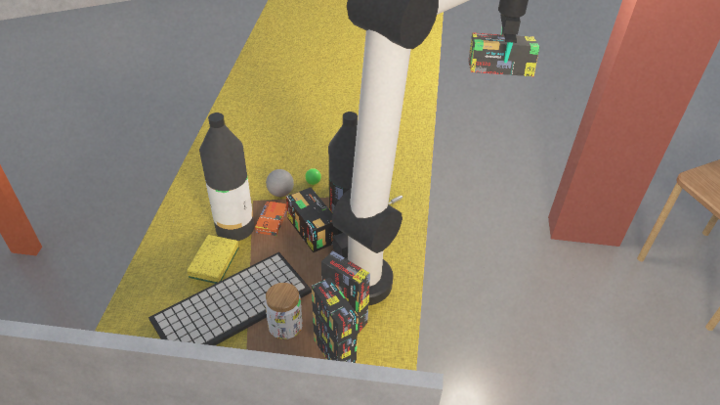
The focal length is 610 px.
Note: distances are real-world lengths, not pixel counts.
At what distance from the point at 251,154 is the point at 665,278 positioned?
1.82m

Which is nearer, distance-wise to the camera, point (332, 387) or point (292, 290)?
point (332, 387)

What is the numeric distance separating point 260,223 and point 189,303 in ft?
0.84

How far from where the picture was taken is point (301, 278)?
1.30 m

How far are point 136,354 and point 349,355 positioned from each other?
482 mm

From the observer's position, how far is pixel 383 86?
954 millimetres

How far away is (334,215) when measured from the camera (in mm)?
1164

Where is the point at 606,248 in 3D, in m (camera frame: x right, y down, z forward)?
(1.056, 0.199, 2.597)

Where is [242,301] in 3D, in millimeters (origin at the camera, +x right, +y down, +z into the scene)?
(-239, 202, 1252)

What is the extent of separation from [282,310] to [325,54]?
1090 millimetres

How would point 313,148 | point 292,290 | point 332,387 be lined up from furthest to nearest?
point 313,148
point 292,290
point 332,387

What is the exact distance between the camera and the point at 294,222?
1.41m

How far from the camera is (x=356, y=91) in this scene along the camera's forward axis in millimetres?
1845

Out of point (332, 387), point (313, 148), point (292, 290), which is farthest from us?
point (313, 148)

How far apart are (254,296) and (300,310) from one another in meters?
0.13

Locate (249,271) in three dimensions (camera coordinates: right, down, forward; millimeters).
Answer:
(-235, 147, 1310)

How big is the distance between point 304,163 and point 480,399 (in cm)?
106.7

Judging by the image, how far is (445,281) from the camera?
2448mm

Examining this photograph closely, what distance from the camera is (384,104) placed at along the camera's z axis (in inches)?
38.35

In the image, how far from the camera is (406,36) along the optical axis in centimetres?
88.2

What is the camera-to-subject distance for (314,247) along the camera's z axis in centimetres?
136.4
